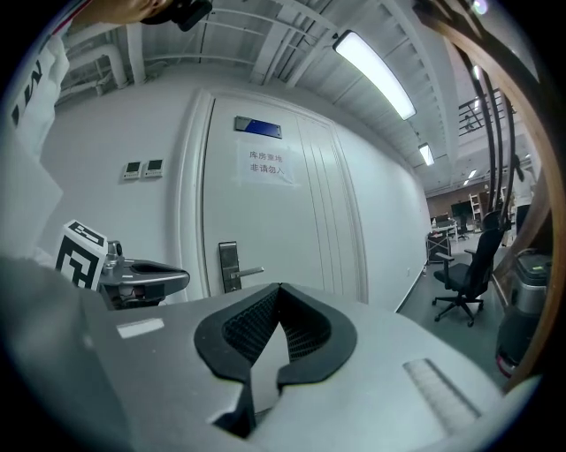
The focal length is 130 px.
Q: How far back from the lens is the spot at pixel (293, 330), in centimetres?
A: 8 centimetres
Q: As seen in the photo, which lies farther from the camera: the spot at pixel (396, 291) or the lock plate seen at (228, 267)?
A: the spot at pixel (396, 291)
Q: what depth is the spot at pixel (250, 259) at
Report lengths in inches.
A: 21 inches
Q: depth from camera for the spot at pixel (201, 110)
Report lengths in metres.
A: 0.51 metres
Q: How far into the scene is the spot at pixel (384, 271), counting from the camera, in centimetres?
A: 99 centimetres
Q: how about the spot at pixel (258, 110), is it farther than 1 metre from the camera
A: no
